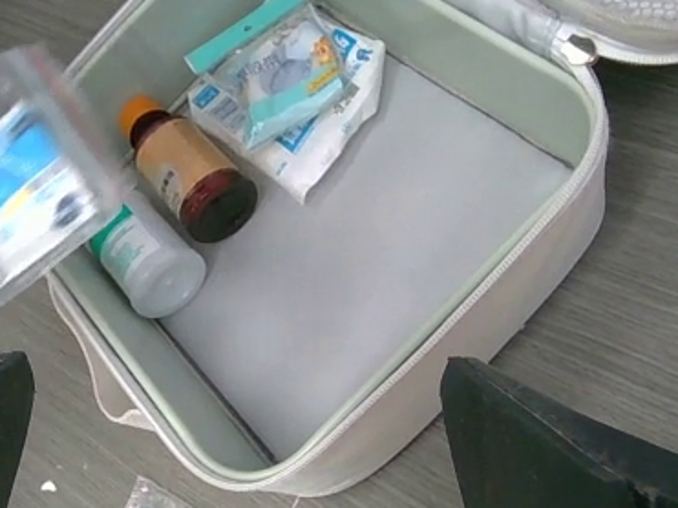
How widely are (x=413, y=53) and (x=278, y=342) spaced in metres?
0.17

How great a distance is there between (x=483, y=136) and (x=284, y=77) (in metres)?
0.11

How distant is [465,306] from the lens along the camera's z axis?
0.905ft

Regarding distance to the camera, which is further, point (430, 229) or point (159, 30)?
point (159, 30)

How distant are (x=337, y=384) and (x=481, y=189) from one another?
0.399 feet

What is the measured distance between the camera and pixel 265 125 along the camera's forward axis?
0.38 metres

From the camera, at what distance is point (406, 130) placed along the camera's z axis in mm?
397

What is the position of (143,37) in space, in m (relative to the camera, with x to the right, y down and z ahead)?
(-0.111, -0.123, 0.402)

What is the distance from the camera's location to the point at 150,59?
1.366ft

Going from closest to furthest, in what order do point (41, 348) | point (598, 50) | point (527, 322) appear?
point (598, 50) < point (527, 322) < point (41, 348)

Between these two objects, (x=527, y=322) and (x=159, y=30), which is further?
(x=159, y=30)

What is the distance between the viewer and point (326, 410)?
356mm

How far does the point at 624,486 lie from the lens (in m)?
0.09

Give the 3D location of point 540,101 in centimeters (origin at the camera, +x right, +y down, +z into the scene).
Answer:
(8.6, -6.6, 33.0)

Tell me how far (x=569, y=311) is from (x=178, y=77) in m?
0.26

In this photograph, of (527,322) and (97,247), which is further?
(97,247)

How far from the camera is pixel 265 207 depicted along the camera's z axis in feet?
1.34

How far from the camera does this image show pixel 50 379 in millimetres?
421

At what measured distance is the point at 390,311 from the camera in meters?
0.37

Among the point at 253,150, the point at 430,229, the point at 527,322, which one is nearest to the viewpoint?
the point at 527,322

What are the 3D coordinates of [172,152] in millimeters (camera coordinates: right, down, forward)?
(-91, -56, 388)

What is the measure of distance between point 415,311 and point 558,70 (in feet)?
0.42

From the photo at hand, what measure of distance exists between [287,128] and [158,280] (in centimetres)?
10.6
